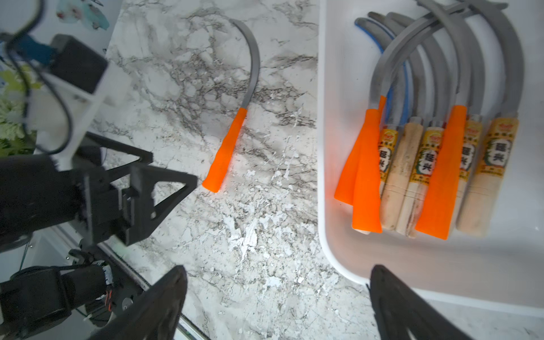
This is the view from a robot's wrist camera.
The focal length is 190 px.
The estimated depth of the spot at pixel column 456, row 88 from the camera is 9.0 inches.
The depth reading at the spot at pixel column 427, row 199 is 8.5 inches.
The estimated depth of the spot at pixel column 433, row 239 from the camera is 9.3 inches.
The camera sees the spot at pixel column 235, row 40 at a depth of 13.8 inches.
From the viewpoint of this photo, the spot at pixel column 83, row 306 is 15.2 inches away.
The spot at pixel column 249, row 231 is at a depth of 12.6 inches.
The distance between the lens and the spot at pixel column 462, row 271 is 8.5 inches.
